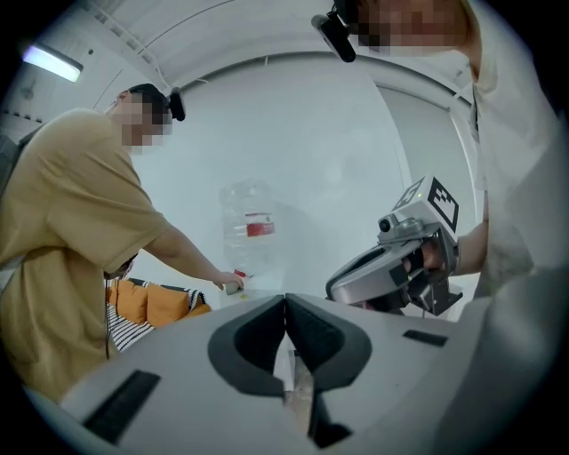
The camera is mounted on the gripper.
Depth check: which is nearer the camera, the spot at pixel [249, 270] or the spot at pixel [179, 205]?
spot at pixel [249, 270]
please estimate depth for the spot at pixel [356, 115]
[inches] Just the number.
29.0
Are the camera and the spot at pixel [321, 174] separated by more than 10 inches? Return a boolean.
True
